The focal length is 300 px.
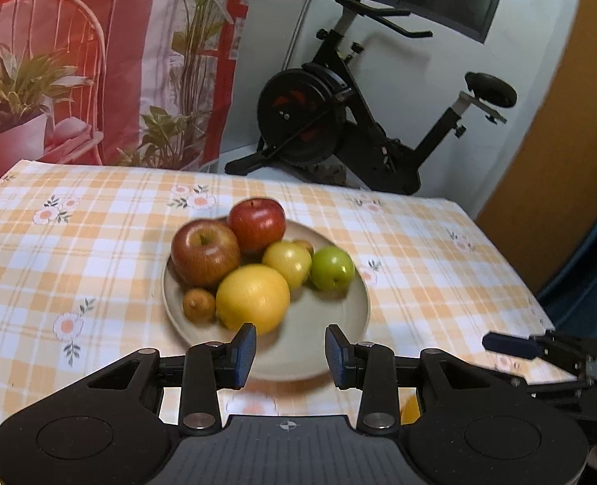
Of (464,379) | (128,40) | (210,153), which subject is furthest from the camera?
(210,153)

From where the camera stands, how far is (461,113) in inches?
37.11

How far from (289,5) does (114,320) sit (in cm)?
161.4

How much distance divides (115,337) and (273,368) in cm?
13.8

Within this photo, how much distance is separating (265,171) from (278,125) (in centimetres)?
23.9

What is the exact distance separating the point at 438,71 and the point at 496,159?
473 millimetres

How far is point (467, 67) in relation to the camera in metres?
1.04

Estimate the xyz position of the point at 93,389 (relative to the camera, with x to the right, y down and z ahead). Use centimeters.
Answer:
(-5.4, 3.8, 6.0)

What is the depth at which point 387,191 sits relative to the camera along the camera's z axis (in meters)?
1.28

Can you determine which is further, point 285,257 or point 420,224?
point 420,224

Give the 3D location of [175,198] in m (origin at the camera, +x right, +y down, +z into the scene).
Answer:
(-0.162, -0.060, 0.378)

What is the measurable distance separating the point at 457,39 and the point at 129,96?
1.31m

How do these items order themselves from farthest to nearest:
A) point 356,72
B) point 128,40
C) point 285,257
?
point 356,72 → point 128,40 → point 285,257

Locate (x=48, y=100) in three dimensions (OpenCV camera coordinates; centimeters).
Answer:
(-45.5, -27.3, 37.4)

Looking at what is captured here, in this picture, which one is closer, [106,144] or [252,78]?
[106,144]

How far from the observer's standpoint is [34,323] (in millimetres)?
192

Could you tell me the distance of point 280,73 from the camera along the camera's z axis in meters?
1.27

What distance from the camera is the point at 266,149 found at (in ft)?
4.89

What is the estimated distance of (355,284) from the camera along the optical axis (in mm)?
313

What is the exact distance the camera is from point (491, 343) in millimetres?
218

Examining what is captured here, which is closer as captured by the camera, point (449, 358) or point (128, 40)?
point (449, 358)

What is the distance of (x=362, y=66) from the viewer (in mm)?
1322

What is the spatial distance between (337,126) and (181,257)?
1.16m
